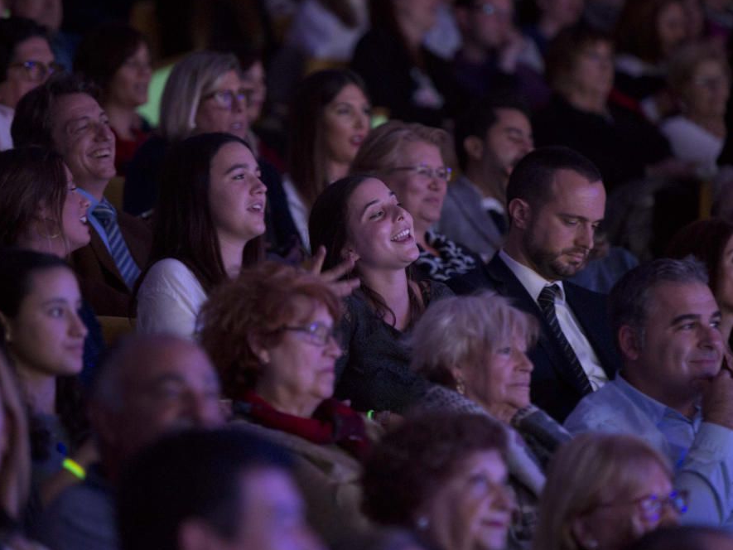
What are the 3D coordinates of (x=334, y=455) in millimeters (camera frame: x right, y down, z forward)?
(-63, 353, 5547)

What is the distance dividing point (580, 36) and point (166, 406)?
8.22 m

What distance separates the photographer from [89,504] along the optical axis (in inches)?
182

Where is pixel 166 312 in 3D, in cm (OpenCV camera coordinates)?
(-47, 9, 670)

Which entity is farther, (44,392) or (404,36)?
(404,36)

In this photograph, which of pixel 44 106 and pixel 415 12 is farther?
pixel 415 12

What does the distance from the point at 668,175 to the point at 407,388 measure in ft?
15.3

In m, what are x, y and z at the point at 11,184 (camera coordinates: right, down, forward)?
(-0.84, -0.21, 6.74)

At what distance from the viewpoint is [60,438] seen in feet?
17.6

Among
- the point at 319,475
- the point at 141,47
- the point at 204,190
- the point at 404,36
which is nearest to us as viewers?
the point at 319,475

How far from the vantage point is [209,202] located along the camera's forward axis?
23.7ft

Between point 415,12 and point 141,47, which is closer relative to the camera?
point 141,47

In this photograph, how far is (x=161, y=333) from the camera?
15.5ft

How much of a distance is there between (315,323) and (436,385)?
0.55m

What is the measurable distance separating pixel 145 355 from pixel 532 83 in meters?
9.08

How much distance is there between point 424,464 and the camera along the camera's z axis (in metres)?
4.69

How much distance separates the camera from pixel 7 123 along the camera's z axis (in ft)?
28.4

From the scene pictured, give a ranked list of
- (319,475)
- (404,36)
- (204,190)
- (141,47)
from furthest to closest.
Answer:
(404,36) > (141,47) > (204,190) > (319,475)

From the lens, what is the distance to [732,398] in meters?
6.46

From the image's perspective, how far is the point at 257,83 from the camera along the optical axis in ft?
34.8

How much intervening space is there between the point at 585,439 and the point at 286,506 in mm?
1510

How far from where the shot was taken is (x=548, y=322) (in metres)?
7.64

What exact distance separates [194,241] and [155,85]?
18.4 ft
